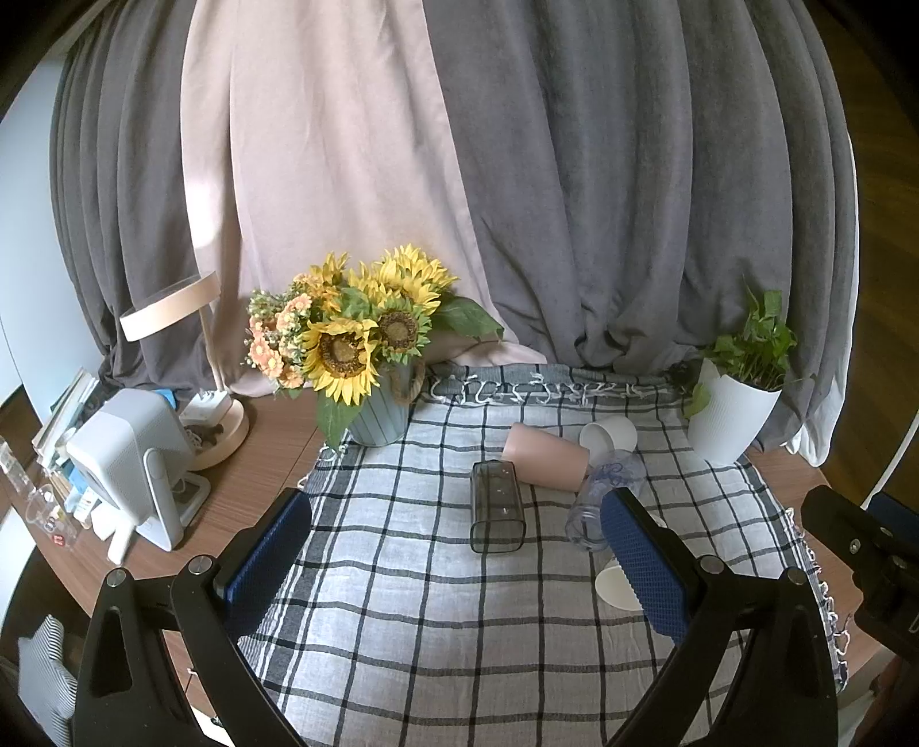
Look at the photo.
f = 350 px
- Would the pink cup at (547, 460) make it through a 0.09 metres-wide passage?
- Yes
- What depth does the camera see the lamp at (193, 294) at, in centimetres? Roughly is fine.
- Around 37 centimetres
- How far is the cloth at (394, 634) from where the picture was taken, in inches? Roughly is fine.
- Around 11 inches
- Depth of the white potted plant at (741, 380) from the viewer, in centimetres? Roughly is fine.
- Around 38 centimetres
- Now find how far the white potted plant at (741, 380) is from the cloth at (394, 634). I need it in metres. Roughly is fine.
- Around 0.54 metres
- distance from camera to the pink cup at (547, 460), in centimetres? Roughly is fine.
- Around 41 centimetres
